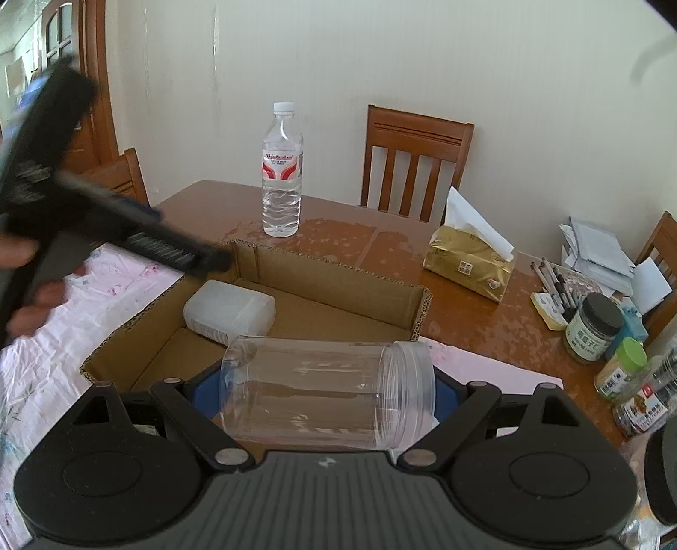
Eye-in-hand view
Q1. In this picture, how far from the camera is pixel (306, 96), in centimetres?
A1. 114.0 centimetres, roughly.

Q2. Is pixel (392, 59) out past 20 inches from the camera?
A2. yep

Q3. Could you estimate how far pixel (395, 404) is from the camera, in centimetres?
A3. That's 11.3 centimetres.

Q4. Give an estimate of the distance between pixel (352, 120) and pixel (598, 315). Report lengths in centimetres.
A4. About 109.2 centimetres apart.

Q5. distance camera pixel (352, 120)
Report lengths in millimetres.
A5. Looks like 1139 millimetres.

